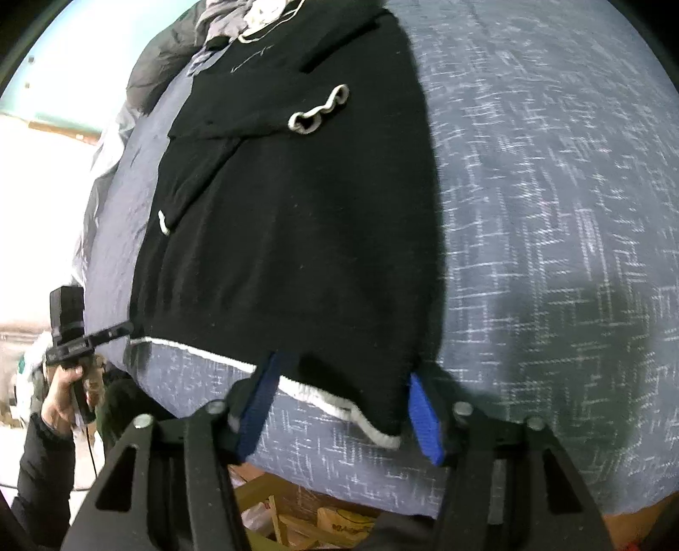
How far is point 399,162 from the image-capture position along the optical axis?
0.132m

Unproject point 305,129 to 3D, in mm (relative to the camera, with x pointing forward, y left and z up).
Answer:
(171, 26, 125)

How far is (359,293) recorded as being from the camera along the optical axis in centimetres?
13.1

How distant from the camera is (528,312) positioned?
0.091 metres

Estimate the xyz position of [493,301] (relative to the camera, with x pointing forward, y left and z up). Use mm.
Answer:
(101, -68, -4)

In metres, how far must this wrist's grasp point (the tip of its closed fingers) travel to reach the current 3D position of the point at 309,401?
0.032

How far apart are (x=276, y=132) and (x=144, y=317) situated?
0.941 ft

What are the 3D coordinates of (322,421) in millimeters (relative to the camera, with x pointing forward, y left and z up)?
(137, 10, -75)

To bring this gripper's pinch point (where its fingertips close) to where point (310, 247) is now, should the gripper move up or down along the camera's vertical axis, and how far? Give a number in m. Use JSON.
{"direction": "up", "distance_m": 0.062}

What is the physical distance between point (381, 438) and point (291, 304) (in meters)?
0.090

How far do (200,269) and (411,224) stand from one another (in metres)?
0.186

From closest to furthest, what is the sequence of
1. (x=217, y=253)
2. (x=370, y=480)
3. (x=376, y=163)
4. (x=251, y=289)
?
(x=370, y=480)
(x=376, y=163)
(x=251, y=289)
(x=217, y=253)

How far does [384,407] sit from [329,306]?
0.060 m

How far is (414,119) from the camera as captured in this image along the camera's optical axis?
0.130 m

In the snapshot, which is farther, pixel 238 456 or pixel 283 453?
pixel 283 453

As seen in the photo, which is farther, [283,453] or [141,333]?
[141,333]

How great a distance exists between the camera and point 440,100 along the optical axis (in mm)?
123

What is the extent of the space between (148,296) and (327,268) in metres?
0.287

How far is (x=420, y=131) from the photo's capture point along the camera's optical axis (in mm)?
128

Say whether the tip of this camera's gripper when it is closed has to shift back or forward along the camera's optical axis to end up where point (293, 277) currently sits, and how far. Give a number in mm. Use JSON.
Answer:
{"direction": "forward", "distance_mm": 25}

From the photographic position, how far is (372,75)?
150 millimetres

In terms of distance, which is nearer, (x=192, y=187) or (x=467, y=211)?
(x=467, y=211)

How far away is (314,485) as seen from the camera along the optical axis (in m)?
0.136

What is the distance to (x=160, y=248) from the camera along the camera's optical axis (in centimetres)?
29.1

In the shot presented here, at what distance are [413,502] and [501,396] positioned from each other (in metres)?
0.076

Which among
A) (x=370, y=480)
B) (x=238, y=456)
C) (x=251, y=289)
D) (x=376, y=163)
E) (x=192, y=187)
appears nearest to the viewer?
(x=238, y=456)

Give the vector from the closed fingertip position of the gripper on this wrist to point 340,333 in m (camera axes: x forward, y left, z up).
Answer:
(0.004, 0.001, 0.015)
